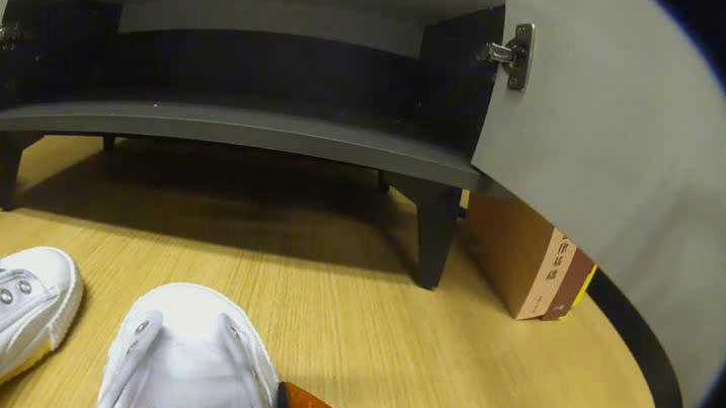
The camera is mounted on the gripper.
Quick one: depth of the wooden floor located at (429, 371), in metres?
0.215 m
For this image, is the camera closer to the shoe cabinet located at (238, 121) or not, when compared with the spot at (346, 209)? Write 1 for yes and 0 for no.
1
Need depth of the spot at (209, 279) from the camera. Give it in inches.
9.3 in
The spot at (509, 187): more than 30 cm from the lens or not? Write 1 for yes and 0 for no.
0
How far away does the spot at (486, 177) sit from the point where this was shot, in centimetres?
24.6 cm
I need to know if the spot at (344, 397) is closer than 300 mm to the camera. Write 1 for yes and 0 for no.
1
